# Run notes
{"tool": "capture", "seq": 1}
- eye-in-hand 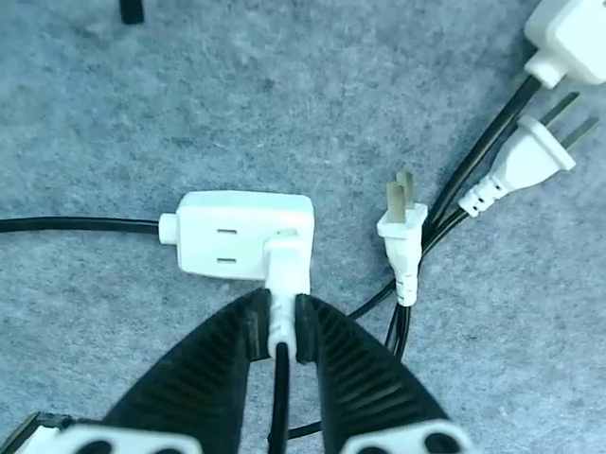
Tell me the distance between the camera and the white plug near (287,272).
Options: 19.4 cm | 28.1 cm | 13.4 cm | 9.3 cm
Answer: 13.4 cm
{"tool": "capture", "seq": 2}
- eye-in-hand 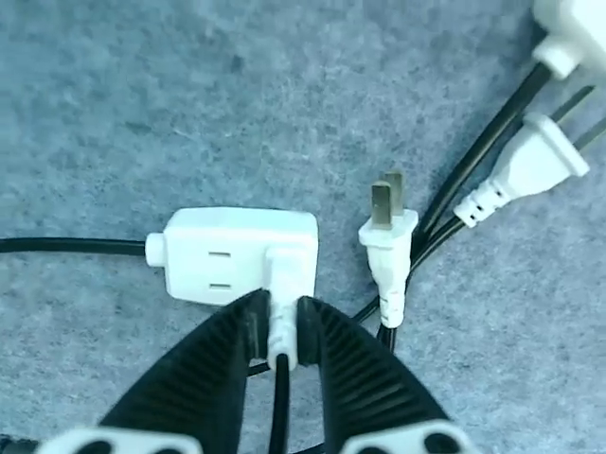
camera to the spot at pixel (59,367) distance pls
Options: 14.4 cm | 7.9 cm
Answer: 14.4 cm
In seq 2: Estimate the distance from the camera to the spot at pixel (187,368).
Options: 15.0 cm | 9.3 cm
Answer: 9.3 cm
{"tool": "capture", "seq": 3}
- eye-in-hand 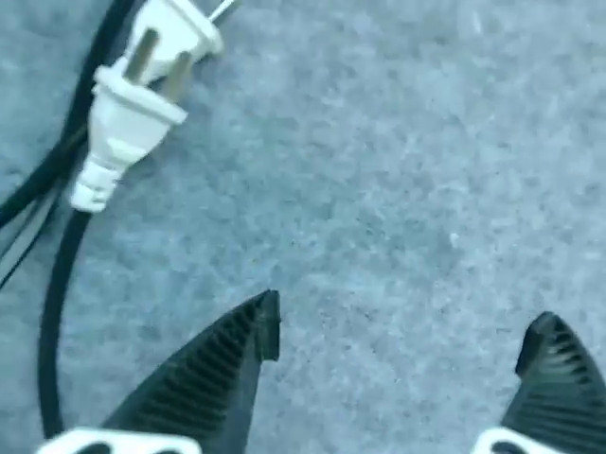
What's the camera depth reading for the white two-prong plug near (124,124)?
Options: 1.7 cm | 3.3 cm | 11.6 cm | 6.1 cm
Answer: 11.6 cm
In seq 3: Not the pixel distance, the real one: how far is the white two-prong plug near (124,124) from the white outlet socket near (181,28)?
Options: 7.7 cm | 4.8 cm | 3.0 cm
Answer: 3.0 cm
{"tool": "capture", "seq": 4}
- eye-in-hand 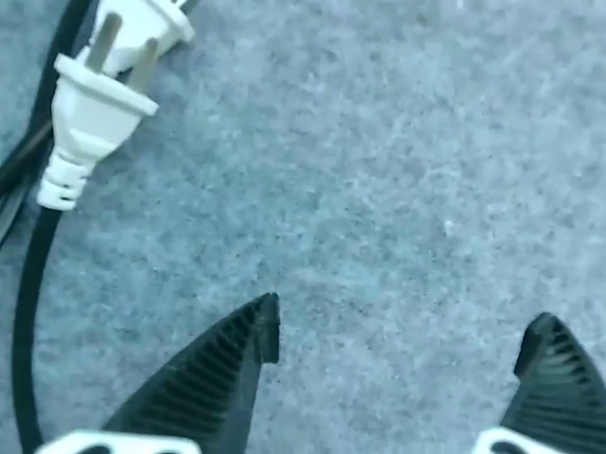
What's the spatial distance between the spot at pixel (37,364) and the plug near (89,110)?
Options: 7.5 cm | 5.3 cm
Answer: 7.5 cm
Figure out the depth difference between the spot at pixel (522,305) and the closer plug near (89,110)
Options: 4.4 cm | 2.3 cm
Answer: 2.3 cm
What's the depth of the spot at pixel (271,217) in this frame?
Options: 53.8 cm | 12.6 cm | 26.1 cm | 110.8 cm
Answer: 12.6 cm
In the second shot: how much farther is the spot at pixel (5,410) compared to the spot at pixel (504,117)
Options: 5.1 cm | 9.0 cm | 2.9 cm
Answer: 5.1 cm
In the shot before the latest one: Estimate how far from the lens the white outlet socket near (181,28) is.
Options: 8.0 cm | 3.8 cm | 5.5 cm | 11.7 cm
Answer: 11.7 cm
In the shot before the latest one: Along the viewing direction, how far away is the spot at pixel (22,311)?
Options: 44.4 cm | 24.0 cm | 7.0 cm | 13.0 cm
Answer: 13.0 cm
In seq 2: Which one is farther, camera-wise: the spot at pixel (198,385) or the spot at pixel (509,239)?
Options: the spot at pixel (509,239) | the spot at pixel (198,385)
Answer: the spot at pixel (509,239)
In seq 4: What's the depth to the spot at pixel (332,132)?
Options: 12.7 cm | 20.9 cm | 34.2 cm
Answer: 12.7 cm
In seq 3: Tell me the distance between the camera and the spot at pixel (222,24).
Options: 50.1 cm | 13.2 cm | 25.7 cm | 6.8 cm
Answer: 13.2 cm
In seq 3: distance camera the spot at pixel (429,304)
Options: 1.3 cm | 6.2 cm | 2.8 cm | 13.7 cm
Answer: 13.7 cm
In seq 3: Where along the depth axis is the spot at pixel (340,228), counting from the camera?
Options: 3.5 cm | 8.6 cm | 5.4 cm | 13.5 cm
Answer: 13.5 cm
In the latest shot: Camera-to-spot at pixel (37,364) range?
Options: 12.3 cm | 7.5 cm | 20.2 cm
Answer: 12.3 cm
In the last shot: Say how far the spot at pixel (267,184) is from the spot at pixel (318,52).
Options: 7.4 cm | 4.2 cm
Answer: 4.2 cm
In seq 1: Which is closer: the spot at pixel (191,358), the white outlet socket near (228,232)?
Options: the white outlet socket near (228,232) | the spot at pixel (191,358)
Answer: the spot at pixel (191,358)
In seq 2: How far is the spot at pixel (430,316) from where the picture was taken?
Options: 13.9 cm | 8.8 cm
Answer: 13.9 cm
